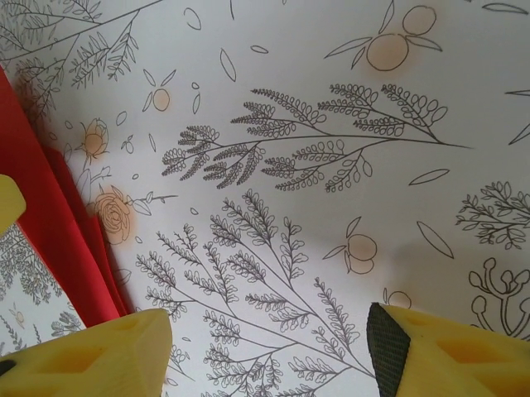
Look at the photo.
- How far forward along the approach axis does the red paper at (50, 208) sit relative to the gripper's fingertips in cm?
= 8.0
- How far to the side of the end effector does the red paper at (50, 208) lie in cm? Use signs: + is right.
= -11.4
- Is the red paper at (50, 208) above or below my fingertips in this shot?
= above
